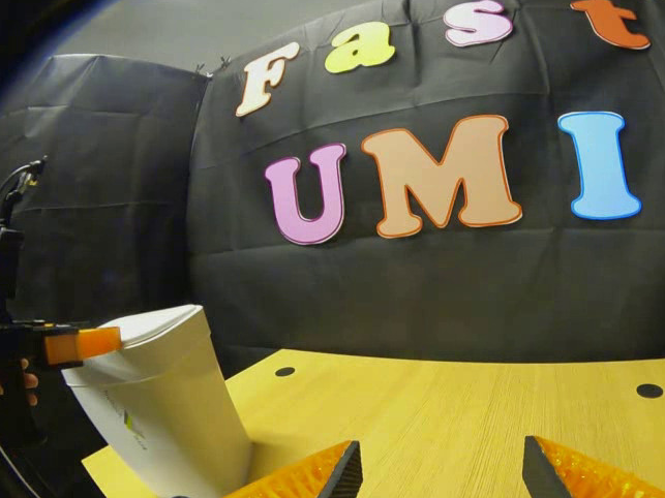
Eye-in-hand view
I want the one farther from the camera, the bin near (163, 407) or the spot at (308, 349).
The spot at (308, 349) is more distant.
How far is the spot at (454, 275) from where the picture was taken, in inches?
That's 30.4 in.
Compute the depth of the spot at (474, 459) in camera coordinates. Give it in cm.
The camera is 35.8 cm from the spot at (474, 459).
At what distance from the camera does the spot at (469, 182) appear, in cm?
I'd say 74.5 cm.
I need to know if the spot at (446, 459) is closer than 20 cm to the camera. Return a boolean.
false
